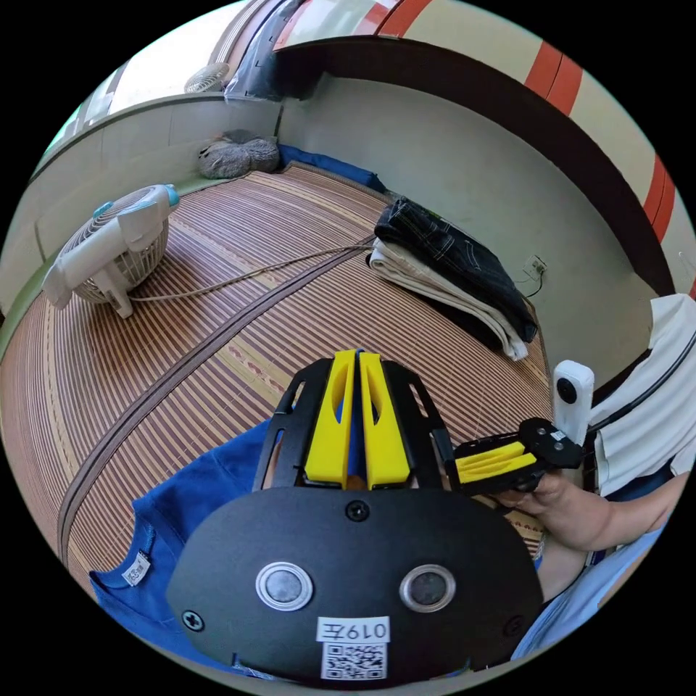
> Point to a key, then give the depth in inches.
Not in this picture.
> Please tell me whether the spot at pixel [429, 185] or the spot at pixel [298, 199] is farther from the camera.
The spot at pixel [429, 185].
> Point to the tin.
No tin in view.
